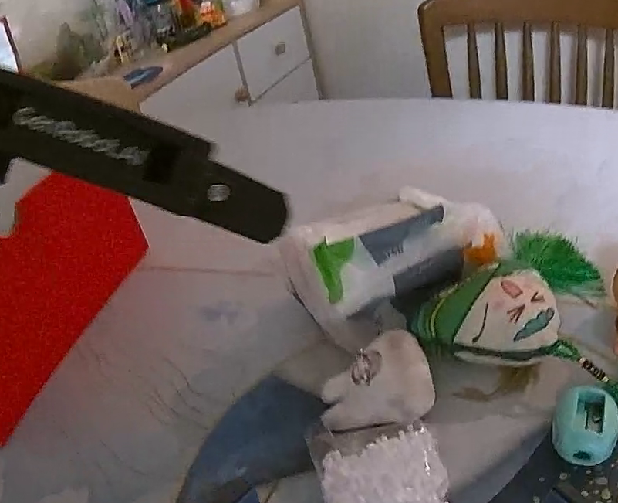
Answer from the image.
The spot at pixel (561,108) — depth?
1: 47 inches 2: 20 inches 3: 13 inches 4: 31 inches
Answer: 2
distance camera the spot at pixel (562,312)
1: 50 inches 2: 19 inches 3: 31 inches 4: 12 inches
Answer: 4
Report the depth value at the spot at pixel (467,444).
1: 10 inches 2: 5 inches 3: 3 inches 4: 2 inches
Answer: 1
